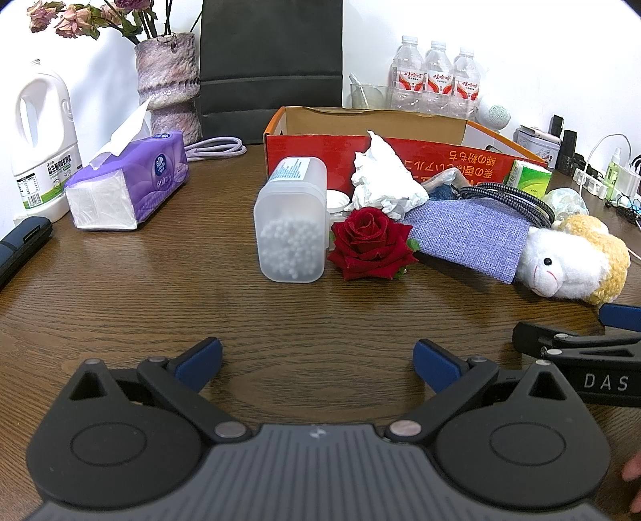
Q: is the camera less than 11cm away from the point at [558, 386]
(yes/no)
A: yes
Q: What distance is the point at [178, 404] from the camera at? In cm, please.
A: 6.4cm
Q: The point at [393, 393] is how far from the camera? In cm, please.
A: 13.5cm
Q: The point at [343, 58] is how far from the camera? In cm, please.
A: 49.3cm
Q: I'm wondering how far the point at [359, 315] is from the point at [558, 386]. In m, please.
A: 0.124m
